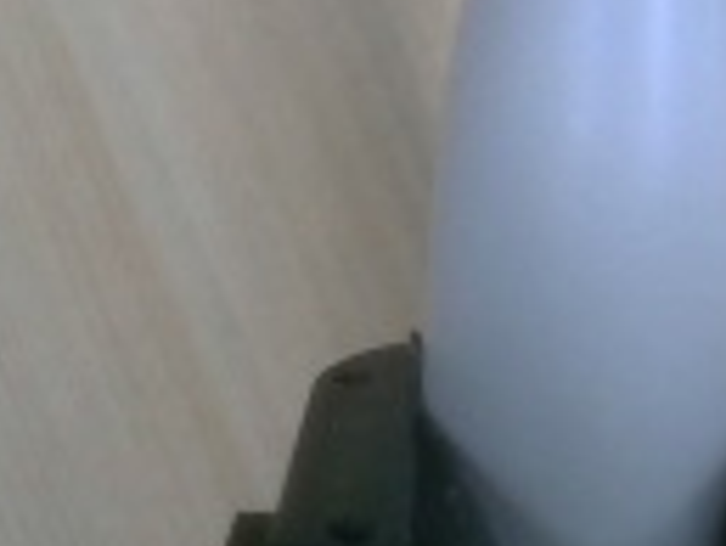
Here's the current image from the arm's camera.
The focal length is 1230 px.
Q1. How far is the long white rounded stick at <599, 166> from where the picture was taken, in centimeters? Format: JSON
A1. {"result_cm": 7.7}

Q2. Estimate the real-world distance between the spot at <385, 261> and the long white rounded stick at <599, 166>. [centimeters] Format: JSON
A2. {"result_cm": 7.2}

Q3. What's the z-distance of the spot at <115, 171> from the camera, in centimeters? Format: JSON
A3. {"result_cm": 14.7}

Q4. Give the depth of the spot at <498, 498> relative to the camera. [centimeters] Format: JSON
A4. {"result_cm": 8.6}

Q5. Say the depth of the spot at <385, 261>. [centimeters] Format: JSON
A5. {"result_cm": 14.8}

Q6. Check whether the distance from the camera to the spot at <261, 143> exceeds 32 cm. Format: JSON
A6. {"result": false}

